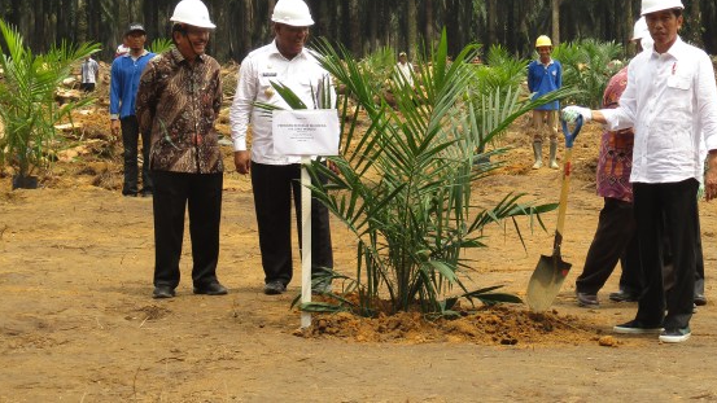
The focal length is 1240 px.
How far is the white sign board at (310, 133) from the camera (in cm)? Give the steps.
Edges: (272, 132), (340, 132)
Actual span ≈ 36.5 cm
Apparent span = 340 − 272 = 68 px
Distance from the camera = focal length × actual span ÷ apparent span = 1240 × 36.5 ÷ 68 = 665.6 cm
